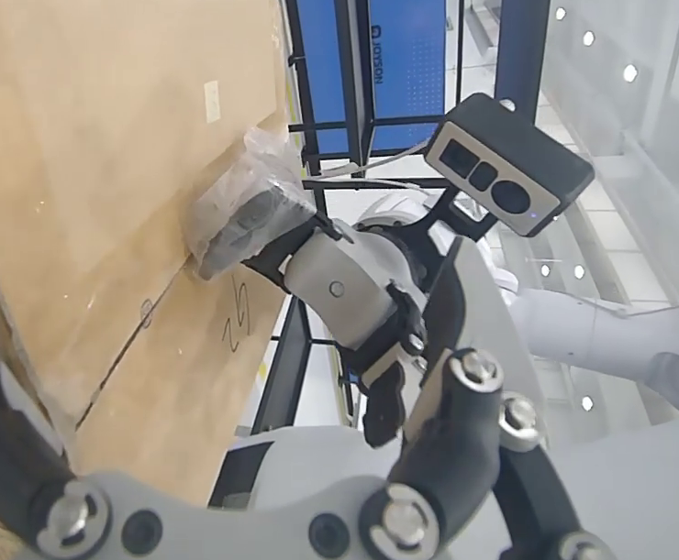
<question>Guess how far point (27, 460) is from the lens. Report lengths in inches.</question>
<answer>Approximately 2.4in.</answer>
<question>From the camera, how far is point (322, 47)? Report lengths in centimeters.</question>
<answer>Around 280.0cm.</answer>
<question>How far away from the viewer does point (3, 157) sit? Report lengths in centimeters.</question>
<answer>Maybe 8.6cm.</answer>
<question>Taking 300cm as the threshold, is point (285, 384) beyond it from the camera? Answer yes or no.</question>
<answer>no</answer>
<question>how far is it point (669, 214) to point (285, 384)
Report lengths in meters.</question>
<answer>Somewhere around 4.459m.</answer>
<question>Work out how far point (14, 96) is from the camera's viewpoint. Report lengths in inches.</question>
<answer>Somewhere near 3.4in.</answer>
